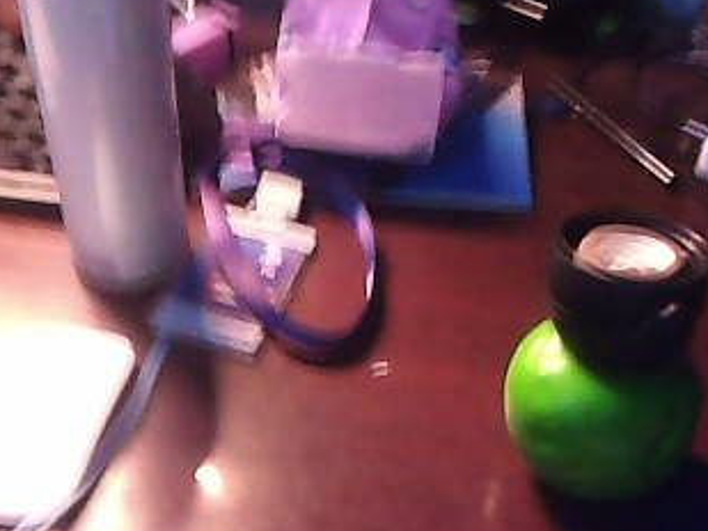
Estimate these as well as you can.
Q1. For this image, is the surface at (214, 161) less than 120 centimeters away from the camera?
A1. yes

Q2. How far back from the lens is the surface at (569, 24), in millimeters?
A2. 783 millimeters

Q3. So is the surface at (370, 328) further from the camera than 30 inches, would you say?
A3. no

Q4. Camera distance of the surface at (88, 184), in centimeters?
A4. 52.0 centimeters

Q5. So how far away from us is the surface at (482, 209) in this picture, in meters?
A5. 0.625 meters

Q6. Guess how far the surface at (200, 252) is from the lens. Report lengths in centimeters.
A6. 57.5 centimeters

